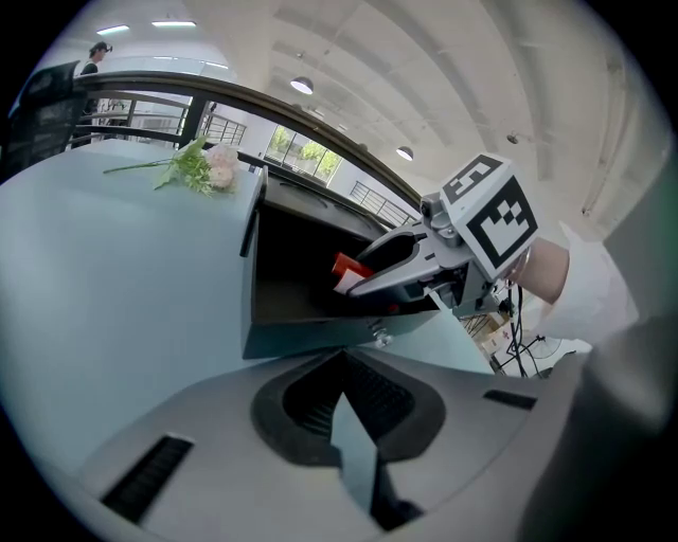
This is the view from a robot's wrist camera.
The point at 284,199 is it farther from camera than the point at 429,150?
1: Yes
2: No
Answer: 2
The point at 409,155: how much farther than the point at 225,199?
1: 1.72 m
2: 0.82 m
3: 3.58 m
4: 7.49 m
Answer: 3
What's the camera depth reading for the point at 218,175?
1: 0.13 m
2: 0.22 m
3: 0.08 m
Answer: 2
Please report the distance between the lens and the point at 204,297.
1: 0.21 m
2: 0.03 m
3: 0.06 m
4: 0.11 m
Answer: 4
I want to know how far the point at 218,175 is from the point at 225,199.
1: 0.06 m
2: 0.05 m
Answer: 2
